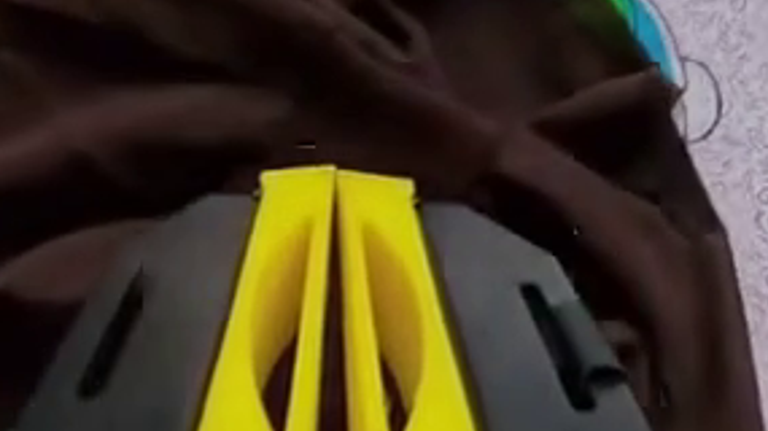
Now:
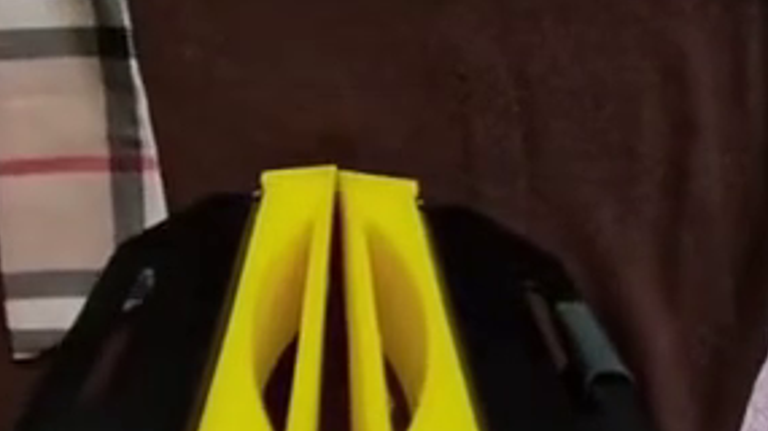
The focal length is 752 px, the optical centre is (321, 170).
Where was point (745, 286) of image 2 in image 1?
out of view
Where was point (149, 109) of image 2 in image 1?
out of view
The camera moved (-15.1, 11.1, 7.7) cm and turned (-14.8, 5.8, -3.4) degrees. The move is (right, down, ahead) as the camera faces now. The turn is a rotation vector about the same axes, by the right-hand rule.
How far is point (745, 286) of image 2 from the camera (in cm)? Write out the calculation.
Match in image 1: out of view, so can't triangulate
Estimated depth ≈ 19.9 cm
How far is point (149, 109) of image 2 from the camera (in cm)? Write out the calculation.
Match in image 1: out of view, so can't triangulate
Estimated depth ≈ 20.1 cm
